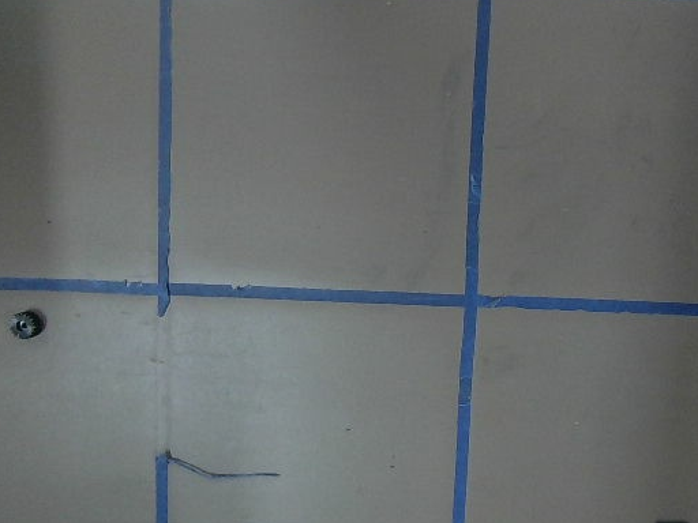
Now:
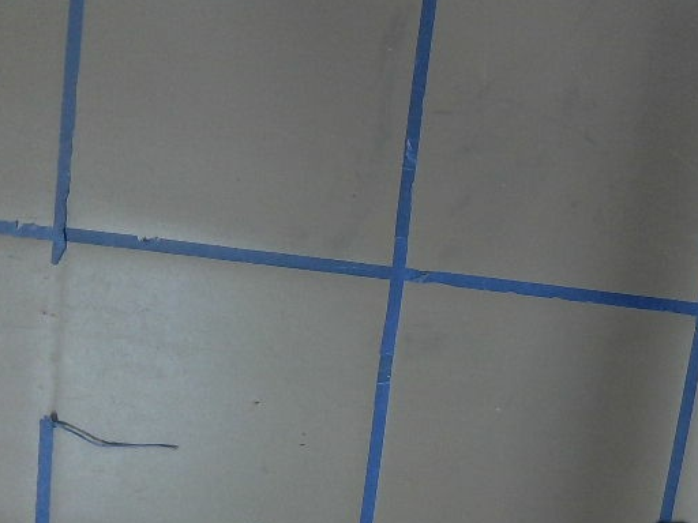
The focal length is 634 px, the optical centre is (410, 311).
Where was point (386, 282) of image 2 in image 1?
[461, 310]
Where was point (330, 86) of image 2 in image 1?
[396, 133]
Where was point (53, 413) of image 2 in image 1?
[167, 450]
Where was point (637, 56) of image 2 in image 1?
[685, 75]
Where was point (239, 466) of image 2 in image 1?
[336, 490]
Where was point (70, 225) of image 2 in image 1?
[172, 280]
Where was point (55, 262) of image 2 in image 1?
[161, 314]
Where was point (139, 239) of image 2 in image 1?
[233, 287]
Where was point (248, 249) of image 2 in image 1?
[331, 289]
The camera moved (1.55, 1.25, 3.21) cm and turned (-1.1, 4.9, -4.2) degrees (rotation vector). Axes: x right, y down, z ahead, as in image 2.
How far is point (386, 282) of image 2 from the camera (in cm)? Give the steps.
In image 1: (461, 310)
Lens distortion: small
Corrected for the turn = (461, 310) rotated by (1.1, -4.9, 4.2) degrees = (407, 300)
Parallax in x = 407 − 386 = 21 px
Pixels from centre = 407 − 410 = -3 px
Depth = (focal length × move right − pixels from centre × move ahead) ÷ parallax = (634 × 1.55 − (-3) × 3.21) ÷ 21 = (982.7 − (-9.63)) ÷ 21 = 992.33 ÷ 21 = 47.3 cm
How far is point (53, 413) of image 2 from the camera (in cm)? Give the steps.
In image 1: (167, 450)
Lens distortion: small
Corrected for the turn = (167, 450) rotated by (1.1, -4.9, 4.2) degrees = (94, 422)
Parallax in x = 94 − 53 = 41 px
Pixels from centre = 94 − 410 = -316 px
Depth = (focal length × move right − pixels from centre × move ahead) ÷ parallax = (634 × 1.55 − (-316) × 3.21) ÷ 41 = (982.7 − (-1014.36)) ÷ 41 = 1997.06 ÷ 41 = 48.7 cm
